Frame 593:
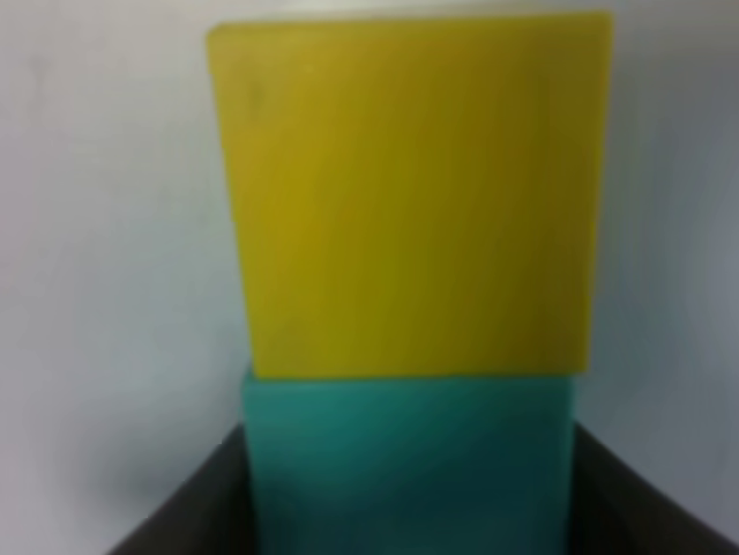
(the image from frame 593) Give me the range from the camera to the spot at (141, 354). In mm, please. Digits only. 129
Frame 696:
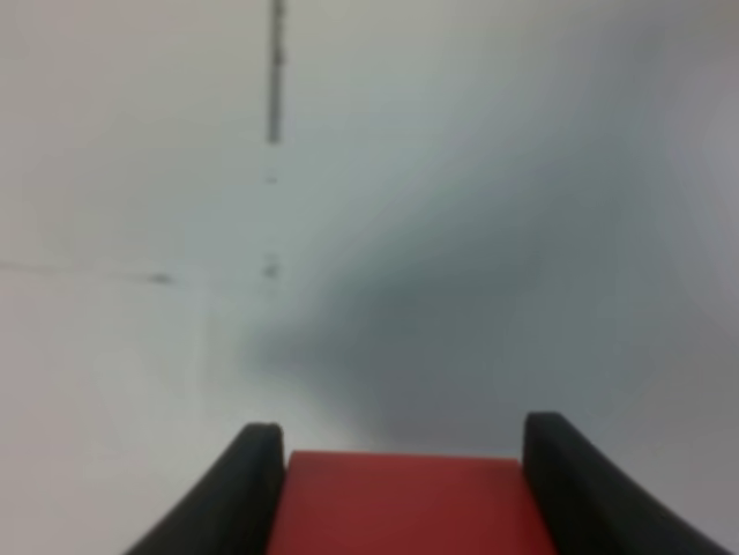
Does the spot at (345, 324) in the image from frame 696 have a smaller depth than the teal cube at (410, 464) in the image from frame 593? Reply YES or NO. NO
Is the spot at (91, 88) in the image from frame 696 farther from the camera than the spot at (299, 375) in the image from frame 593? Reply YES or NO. YES
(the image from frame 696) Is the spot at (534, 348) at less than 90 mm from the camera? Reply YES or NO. NO
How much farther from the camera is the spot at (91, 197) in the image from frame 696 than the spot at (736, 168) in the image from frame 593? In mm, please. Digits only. 68
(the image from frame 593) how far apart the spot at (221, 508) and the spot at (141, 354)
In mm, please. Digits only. 49
